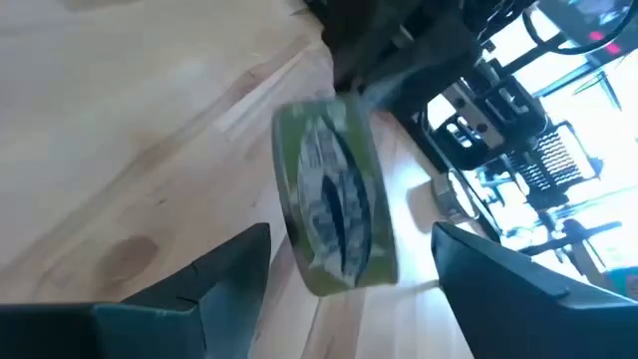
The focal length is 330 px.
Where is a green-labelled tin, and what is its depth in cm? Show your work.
Location: (333, 198)
Edge pixels: (316, 100), (349, 288)
Span in the image = sqrt((349 - 316)^2 + (288 - 100)^2) = 191 px
Actual span ≈ 6.9 cm
Distance from the camera = focal length * actual span / span in the image = 330 * 6.9 / 191 = 11.9 cm
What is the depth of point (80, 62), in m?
0.171
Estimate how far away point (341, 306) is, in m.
0.236
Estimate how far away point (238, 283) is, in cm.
7.7
